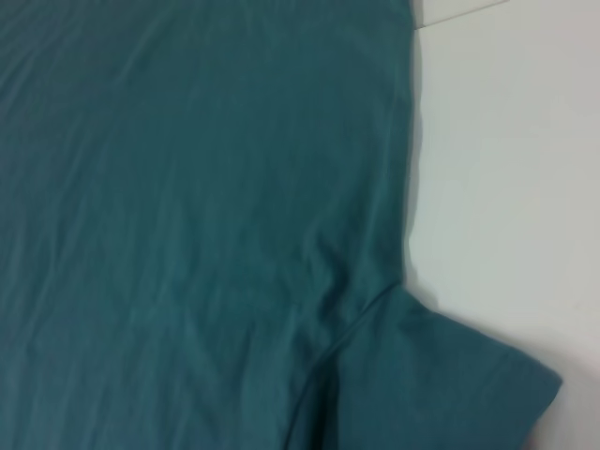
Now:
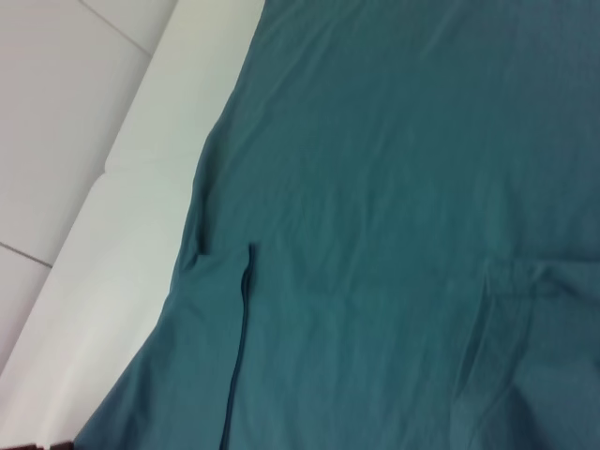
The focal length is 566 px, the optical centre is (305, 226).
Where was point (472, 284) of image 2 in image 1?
[152, 311]
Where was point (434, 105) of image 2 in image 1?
[128, 128]
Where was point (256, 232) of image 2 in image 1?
out of view
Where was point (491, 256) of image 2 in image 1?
[171, 278]
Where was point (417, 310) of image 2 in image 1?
[98, 349]
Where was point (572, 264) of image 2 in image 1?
[240, 276]
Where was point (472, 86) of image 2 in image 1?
[162, 108]
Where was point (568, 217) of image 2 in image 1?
[238, 230]
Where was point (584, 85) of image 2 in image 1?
[255, 103]
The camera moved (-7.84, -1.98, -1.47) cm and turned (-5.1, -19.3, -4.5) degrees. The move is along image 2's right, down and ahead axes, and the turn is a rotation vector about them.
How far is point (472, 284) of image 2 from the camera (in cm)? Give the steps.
In image 1: (152, 311)
Lens distortion: small
Without the rotation = (152, 311) rotated by (5.1, 19.3, 4.5) degrees = (343, 253)
Shift in x = 343 − 472 = -129 px
Pixels from centre = 343 − 305 = 38 px
Depth = (focal length × move right − pixels from centre × move ahead) / shift = (566 × (-7.84) − 38 × (-1.47)) / (-129) = (-4437.44 − (-55.86)) / (-129) = -4381.58 / (-129) = 34.0 cm
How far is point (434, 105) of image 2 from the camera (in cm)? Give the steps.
In image 1: (128, 128)
Lens distortion: small
Without the rotation = (128, 128) rotated by (5.1, 19.3, 4.5) degrees = (332, 74)
Shift in x = 332 − 434 = -102 px
Pixels from centre = 332 − 305 = 27 px
Depth = (focal length × move right − pixels from centre × move ahead) / shift = (566 × (-7.84) − 27 × (-1.47)) / (-102) = (-4437.44 − (-39.69)) / (-102) = -4397.75 / (-102) = 43.1 cm
